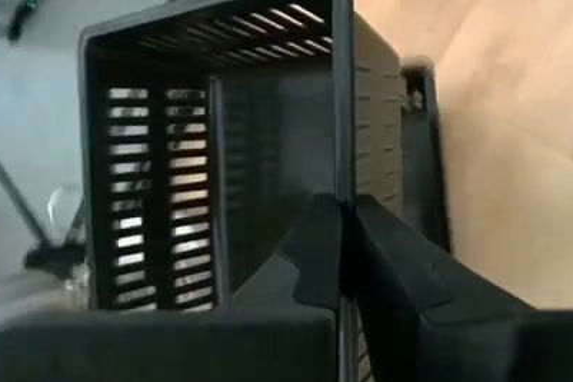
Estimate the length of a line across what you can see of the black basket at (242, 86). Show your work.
Actual size: about 10.7 cm
Edges: (86, 183), (400, 96)
Size in pixels = sqrt((400 - 86)^2 + (183 - 96)^2) = 326 px
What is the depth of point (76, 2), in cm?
210.6
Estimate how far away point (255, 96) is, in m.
0.175
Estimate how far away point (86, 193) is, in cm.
15.5
